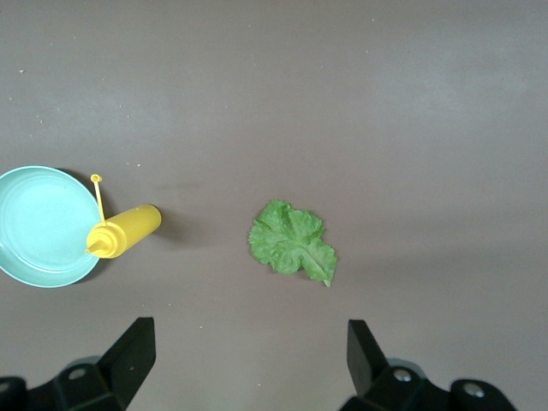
The forward offset of the lettuce leaf from the gripper's fingertips along the gripper's pointing direction is 37.5 cm.
The lateral move that lines the hand up with the lettuce leaf is 2.8 cm to the right.
Distance from the claw tips to the yellow squeeze bottle is estimated at 30.4 cm.
